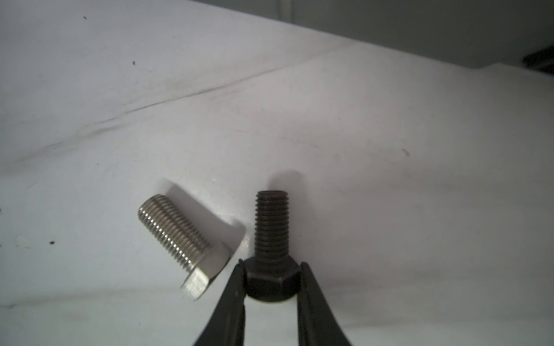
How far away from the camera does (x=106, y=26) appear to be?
0.333 feet

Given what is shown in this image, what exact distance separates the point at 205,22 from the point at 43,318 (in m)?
0.21

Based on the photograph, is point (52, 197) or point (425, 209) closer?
point (425, 209)

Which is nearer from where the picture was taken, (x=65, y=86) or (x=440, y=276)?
(x=440, y=276)

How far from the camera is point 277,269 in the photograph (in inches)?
3.11

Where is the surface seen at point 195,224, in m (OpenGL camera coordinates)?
(-0.041, -0.031, -0.106)

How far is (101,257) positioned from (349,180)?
5.94 inches

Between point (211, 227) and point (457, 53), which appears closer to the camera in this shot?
point (457, 53)

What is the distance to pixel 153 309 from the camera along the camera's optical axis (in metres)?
0.12

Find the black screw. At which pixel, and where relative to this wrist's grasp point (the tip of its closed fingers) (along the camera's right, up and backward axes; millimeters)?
(271, 228), offset (2, 25, 13)

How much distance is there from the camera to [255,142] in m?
0.10

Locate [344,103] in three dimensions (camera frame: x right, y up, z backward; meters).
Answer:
(0.033, 0.026, -0.087)

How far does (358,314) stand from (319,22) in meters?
0.13

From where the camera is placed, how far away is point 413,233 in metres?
0.09

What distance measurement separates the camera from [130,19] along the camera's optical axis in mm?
99

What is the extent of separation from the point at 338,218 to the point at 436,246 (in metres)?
0.04

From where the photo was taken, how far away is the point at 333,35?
3.32 inches

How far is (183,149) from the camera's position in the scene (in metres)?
0.10
